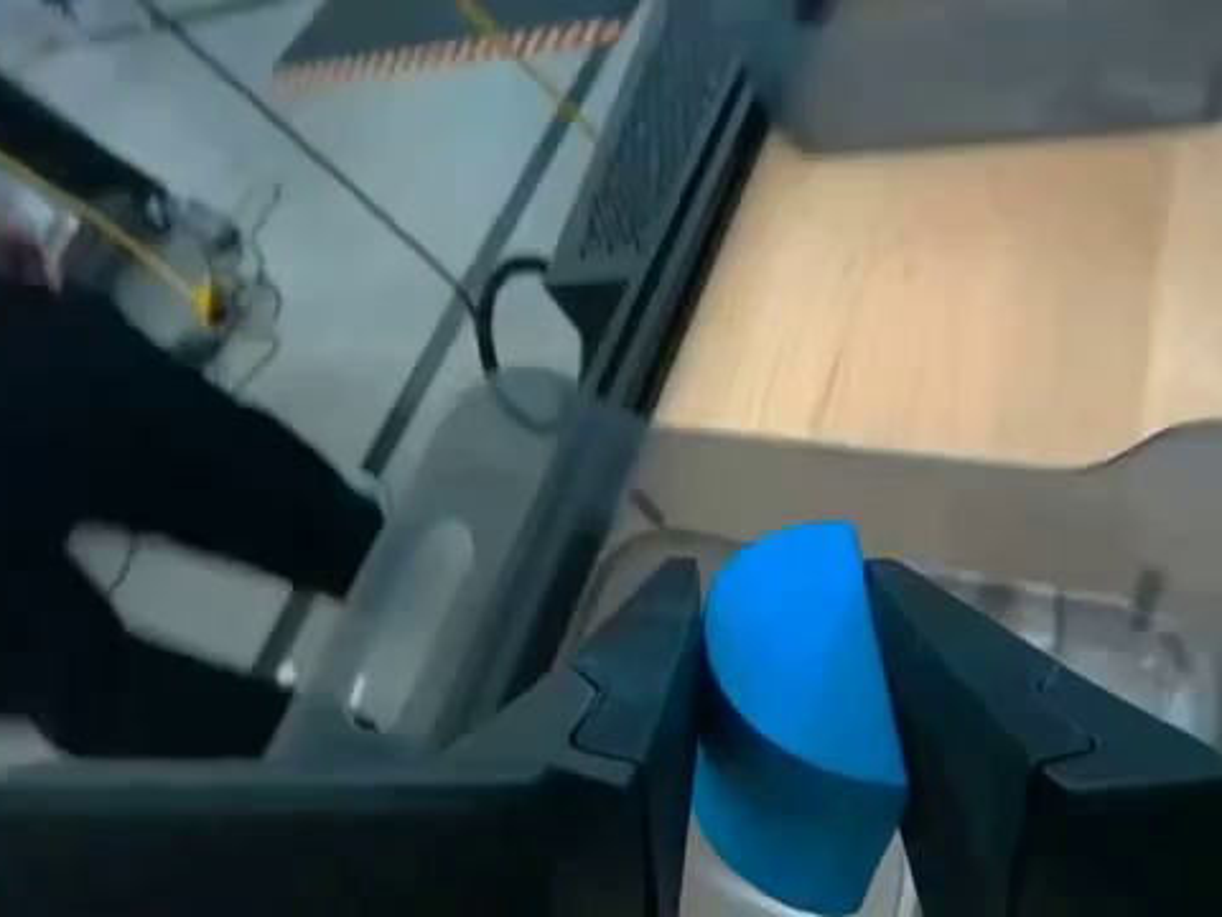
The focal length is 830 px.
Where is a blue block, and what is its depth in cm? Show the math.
Position in the image: (782, 668)
Endpoints: (719, 719), (894, 719)
Span in the image = 894 - 719 = 175 px
True span ≈ 1.9 cm
Depth = focal length · true span / span in the image = 830 · 1.9 / 175 = 9.0 cm
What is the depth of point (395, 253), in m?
1.927
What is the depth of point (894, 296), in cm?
29.1
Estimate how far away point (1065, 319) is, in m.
0.261
